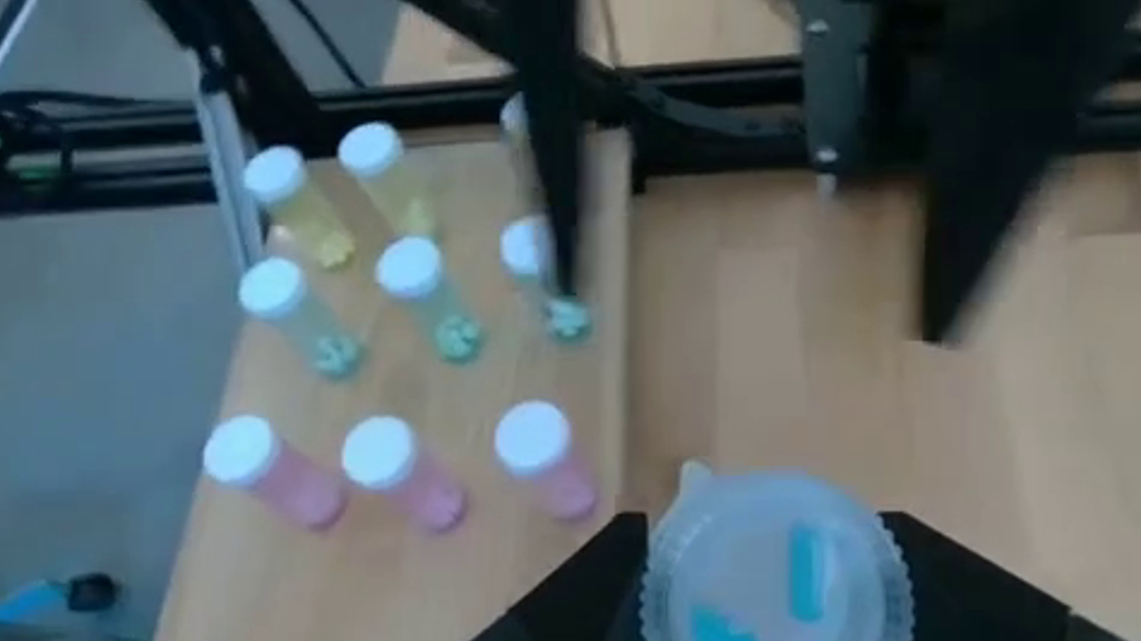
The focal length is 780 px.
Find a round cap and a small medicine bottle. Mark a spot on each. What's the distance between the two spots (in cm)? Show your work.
Round cap: pixel (241, 452), depth: about 28.4 cm
Small medicine bottle: pixel (411, 270), depth: about 32.3 cm
Gap in the image plane: about 9.0 cm
Depth gap = 32.3 - 28.4 = 3.9 cm
Straight-line distance = sqrt(gap in the image plane^2 + depth gap^2) = sqrt(9.0^2 + 3.9^2) = 9.8 cm
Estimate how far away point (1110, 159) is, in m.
0.439
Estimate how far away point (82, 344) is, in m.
1.586
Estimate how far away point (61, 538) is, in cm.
137.8
